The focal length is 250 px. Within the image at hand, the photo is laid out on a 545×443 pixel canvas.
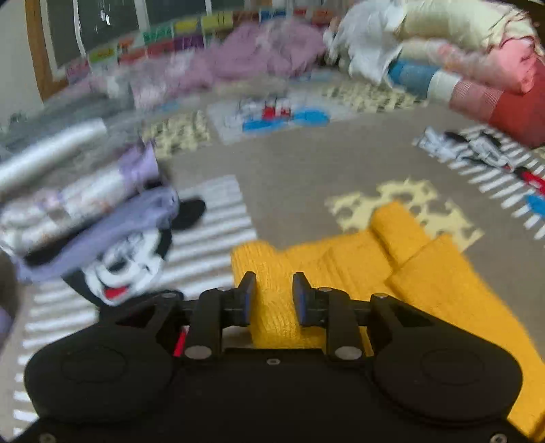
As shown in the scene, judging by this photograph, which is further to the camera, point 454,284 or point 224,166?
point 224,166

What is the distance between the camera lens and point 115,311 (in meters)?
0.189

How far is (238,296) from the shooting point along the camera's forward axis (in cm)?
10.1

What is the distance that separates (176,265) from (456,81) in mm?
773

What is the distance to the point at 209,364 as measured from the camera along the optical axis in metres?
0.056

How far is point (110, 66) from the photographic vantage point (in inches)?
40.35

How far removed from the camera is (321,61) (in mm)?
1091

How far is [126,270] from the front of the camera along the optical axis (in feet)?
0.752

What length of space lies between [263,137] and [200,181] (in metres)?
0.164

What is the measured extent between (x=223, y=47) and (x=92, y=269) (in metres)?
1.330

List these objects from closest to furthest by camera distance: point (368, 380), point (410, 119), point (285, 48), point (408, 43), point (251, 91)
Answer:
1. point (368, 380)
2. point (410, 119)
3. point (408, 43)
4. point (251, 91)
5. point (285, 48)

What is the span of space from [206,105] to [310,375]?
831mm

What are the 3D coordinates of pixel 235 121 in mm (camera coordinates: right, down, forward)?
(-89, -229, 557)

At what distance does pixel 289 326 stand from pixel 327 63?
1324 mm

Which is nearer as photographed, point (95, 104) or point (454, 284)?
point (454, 284)

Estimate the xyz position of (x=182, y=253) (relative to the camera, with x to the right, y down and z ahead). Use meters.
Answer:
(-0.091, 0.034, 0.240)

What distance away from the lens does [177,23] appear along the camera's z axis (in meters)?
1.040

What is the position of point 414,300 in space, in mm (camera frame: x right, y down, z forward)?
(95, 55, 147)

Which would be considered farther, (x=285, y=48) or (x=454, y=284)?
(x=285, y=48)

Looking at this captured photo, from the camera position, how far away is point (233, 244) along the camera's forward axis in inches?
9.53

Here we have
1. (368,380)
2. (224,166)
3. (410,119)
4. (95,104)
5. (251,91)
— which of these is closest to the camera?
(368,380)

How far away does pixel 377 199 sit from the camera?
274mm

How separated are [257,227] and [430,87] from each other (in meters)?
0.696
